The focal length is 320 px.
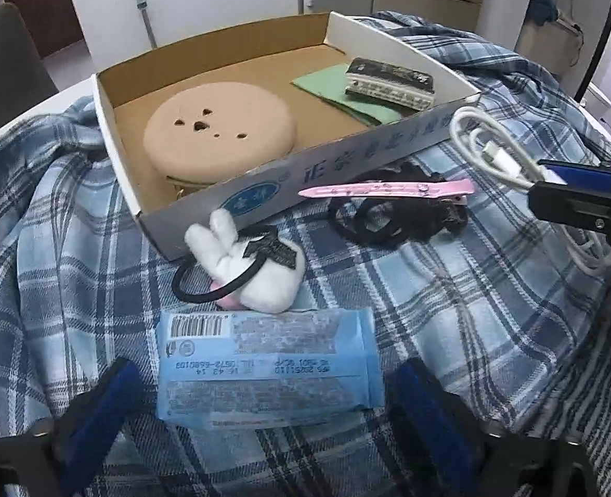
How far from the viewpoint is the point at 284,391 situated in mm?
98

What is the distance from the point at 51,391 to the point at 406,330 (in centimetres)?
17.0

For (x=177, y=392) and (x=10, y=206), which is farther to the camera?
(x=10, y=206)

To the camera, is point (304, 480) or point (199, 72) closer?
point (304, 480)

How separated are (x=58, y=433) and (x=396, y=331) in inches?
5.25

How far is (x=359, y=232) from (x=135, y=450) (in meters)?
0.142

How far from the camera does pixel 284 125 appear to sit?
0.513ft

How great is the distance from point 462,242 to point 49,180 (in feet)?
0.795

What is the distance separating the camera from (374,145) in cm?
16.3

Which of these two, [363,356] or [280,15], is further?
[280,15]

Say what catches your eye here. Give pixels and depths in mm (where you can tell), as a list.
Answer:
- white plush bunny hair tie [253, 277]
- light-blue soft packet [269, 370]: 98 mm
- pink hair clip [388, 189]: 146 mm
- tissue pack [388, 81]: 196 mm
- tray [217, 188]: 122 mm
- green cloth [331, 84]: 238 mm

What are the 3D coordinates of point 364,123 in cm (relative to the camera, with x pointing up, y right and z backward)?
(8.9, 4.4, -21.5)

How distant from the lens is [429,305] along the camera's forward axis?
0.455ft

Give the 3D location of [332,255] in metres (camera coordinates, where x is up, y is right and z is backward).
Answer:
(-0.003, 0.013, -0.157)

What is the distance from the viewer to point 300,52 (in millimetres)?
279

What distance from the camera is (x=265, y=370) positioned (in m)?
0.098

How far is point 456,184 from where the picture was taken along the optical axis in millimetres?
145

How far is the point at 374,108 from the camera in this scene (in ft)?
0.691
